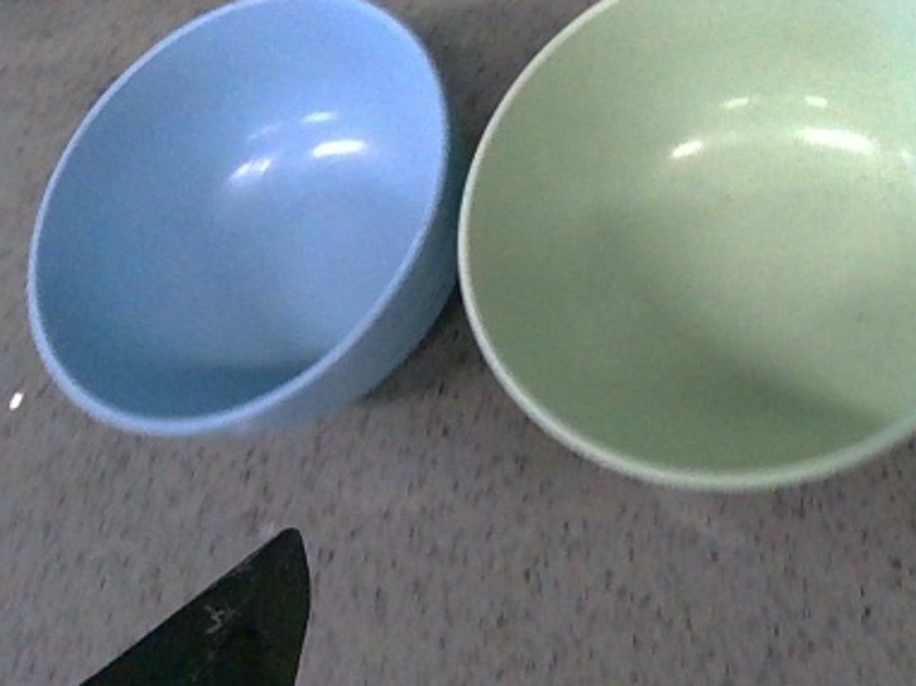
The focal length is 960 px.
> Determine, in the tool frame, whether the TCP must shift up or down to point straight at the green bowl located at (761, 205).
down
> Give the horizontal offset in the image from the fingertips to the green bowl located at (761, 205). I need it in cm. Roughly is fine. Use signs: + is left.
-4
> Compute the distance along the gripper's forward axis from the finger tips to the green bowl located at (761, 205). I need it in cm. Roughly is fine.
18
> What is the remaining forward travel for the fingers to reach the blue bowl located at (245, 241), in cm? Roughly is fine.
21
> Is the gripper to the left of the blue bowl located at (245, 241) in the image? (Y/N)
N.
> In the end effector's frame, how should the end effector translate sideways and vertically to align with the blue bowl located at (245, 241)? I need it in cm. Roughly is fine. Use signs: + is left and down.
12, 6
